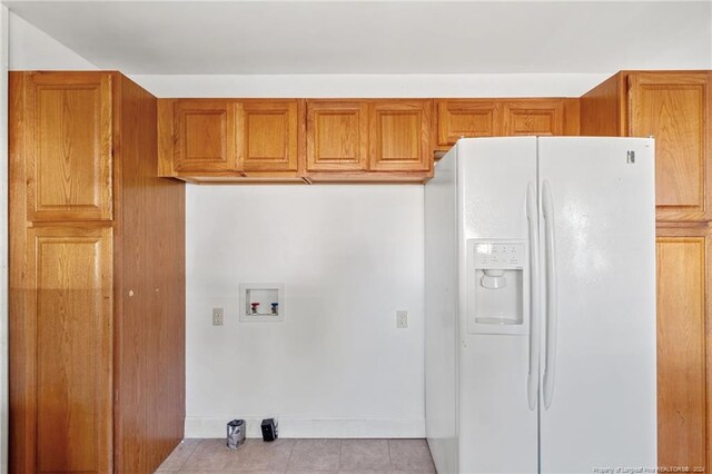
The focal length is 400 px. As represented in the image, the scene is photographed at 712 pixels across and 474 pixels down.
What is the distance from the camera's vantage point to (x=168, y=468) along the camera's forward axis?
225cm

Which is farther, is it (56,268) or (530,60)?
(530,60)

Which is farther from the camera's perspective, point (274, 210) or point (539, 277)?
point (274, 210)

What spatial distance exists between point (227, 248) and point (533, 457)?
6.60 feet

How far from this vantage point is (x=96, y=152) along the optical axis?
6.06ft

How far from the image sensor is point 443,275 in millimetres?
1990

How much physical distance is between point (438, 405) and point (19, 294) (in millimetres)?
2091

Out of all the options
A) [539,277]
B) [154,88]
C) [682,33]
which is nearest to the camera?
[539,277]

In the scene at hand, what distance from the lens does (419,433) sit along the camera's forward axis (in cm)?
257

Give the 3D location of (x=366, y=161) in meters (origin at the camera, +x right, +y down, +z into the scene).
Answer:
(0.06, -0.42, 2.27)

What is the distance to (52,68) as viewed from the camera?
208 centimetres

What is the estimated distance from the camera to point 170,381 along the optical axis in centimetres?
241

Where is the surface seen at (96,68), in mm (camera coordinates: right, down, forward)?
(-1536, -997, 2379)

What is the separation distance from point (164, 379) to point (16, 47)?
1.83m

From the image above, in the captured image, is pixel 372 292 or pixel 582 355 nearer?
pixel 582 355

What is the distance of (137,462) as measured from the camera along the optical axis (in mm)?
2012

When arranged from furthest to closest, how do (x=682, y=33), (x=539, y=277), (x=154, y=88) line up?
(x=154, y=88)
(x=682, y=33)
(x=539, y=277)

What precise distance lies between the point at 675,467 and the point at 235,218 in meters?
2.68

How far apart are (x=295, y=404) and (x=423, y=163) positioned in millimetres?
1720

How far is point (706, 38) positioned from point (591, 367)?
1857 millimetres

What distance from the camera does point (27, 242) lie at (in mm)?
1841

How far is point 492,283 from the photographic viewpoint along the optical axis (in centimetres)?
166

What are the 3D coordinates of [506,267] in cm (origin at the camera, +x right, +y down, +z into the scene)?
(61, 12, 164)
